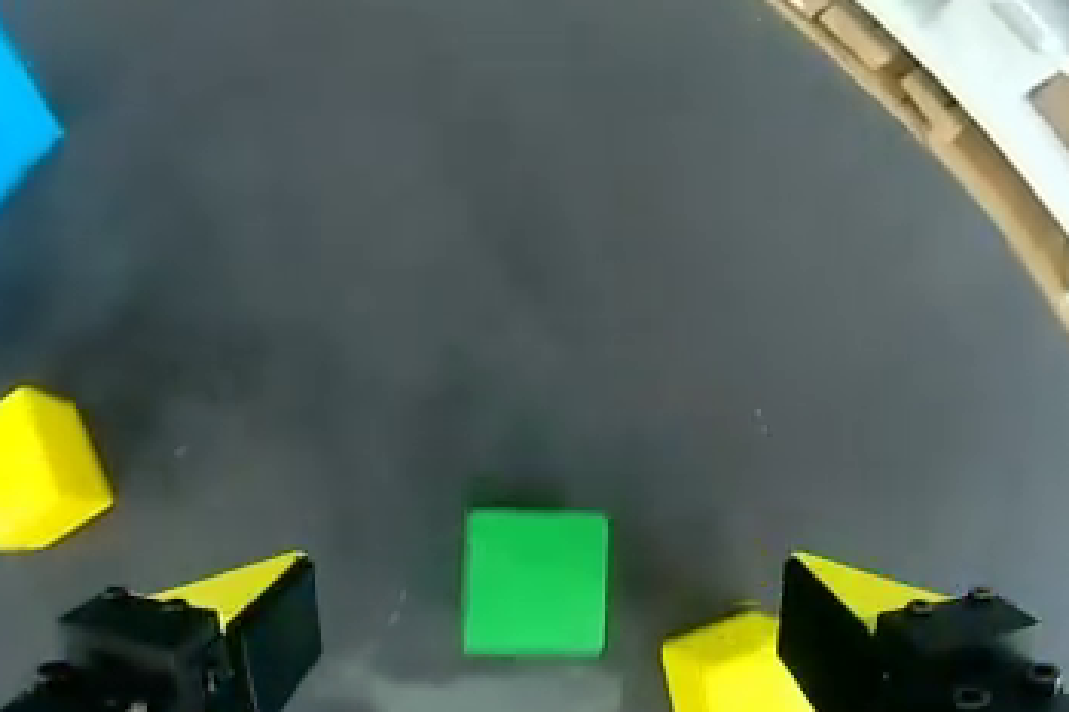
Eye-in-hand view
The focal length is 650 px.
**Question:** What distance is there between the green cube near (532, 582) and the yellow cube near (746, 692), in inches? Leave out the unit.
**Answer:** 2.1

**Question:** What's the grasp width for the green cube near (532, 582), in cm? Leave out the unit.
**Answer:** 3.0

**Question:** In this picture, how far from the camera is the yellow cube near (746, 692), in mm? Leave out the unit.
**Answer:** 124

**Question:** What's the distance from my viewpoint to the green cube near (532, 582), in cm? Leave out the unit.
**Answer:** 12.4

